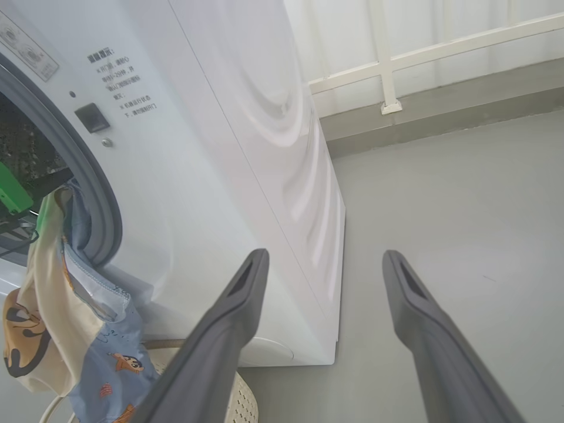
Give me the range from the camera to the spot at pixel column 287, row 188.
A. 185.1 centimeters B. 87.0 centimeters C. 40.9 centimeters
Answer: C
Determine whether the spot at pixel column 440, row 291 is positioned at a distance of less than 70 centimeters from the camera.
A. Yes B. No
Answer: A
What's the distance from my viewpoint to the spot at pixel column 363, row 22?
A. 688.0 centimeters B. 97.5 centimeters C. 187.1 centimeters D. 358.7 centimeters
Answer: B
What's farther from the viewpoint: the spot at pixel column 154, row 286 or the spot at pixel column 369, row 122?
A. the spot at pixel column 369, row 122 B. the spot at pixel column 154, row 286
Answer: A
Determine whether the spot at pixel column 263, row 355 is positioned at a distance of less than 100 centimeters from the camera.
A. No B. Yes
Answer: B
